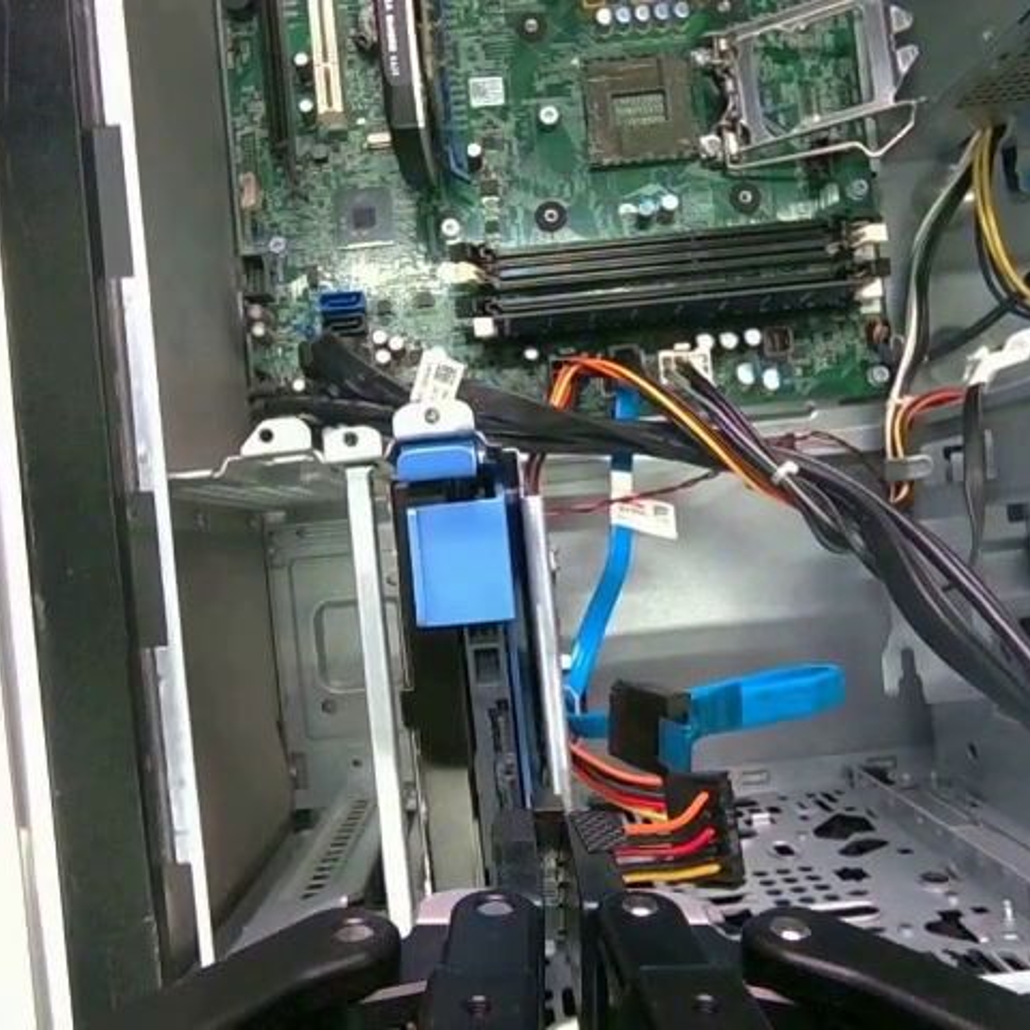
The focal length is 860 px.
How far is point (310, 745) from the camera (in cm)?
33.5
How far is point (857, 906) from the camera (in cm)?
23.1
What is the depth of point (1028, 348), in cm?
24.5
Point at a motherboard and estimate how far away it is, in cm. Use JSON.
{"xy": [509, 183], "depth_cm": 32.7}
